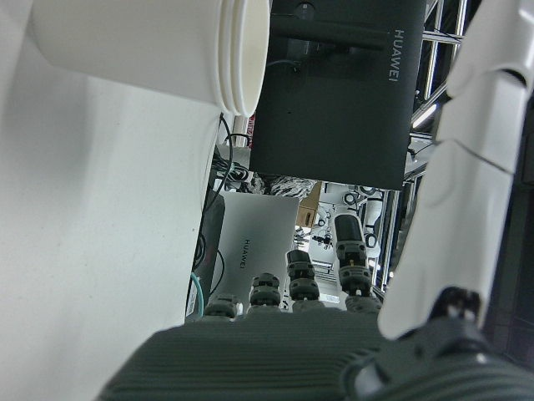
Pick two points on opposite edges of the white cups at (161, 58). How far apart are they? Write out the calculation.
Real size: about 12.8 cm
Endpoints: (47, 58), (265, 58)
Size in pixels = 265 - 47 = 218 px
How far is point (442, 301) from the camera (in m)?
0.073
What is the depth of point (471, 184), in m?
0.074
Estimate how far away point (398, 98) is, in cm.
76.4
